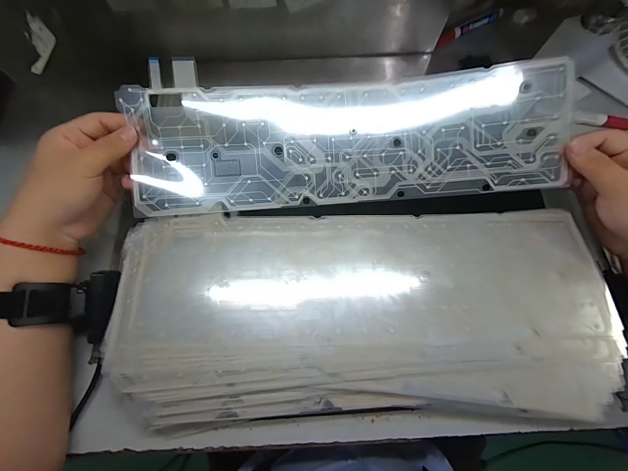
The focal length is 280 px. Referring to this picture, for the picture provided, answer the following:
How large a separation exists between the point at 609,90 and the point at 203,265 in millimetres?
611

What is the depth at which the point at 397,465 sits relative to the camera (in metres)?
0.392

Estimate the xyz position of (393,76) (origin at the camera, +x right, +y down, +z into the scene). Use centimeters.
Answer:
(13.2, -26.5, 46.8)

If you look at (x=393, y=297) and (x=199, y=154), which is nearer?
(x=393, y=297)

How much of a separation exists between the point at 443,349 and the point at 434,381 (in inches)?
1.15

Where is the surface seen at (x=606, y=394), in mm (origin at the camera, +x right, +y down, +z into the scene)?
(263, 143, 253)

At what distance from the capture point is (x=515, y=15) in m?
0.478

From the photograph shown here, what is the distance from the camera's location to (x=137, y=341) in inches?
9.61

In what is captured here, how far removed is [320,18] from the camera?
389mm

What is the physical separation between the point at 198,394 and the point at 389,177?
0.275 meters

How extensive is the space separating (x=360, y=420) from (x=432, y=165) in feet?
0.898

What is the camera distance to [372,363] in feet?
0.789

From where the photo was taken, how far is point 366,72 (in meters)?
0.461

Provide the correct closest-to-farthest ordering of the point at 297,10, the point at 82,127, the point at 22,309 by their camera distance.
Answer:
1. the point at 22,309
2. the point at 82,127
3. the point at 297,10

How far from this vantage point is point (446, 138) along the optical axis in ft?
0.956

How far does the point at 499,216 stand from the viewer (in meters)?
0.288

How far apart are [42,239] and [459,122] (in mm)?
404

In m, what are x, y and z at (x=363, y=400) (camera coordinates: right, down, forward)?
(0.045, 0.149, 0.253)

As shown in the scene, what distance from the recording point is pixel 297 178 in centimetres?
29.7

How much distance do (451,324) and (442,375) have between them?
0.143 ft

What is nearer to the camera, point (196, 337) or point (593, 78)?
point (196, 337)

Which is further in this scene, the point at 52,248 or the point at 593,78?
the point at 593,78

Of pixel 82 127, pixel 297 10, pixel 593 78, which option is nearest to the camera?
pixel 82 127
